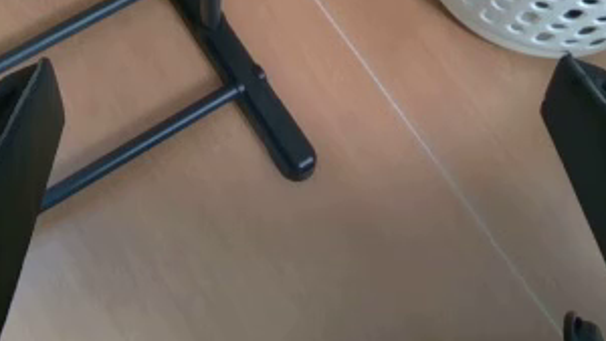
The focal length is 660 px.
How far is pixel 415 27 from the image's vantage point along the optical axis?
2.720ft

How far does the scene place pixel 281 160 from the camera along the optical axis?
749mm

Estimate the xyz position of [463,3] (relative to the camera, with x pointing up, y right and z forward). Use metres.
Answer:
(0.196, 0.185, 0.768)

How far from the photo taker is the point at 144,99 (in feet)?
2.507

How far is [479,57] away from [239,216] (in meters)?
0.358

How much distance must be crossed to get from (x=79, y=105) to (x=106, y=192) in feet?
0.355

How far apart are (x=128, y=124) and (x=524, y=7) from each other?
45.4 centimetres

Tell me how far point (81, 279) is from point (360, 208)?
0.316m

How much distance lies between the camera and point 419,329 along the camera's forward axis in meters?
0.743

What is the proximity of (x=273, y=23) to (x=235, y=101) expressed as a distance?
11.5 centimetres

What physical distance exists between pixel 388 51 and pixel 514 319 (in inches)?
13.34

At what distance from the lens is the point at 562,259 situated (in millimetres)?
781

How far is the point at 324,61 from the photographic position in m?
0.803

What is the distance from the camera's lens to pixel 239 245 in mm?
739

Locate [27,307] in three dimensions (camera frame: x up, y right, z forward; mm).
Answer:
(-144, -292, 695)

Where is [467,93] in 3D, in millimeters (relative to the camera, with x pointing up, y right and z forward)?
(95, 198, 816)

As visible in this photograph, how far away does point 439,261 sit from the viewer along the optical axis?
0.763m

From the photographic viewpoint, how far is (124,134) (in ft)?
2.469
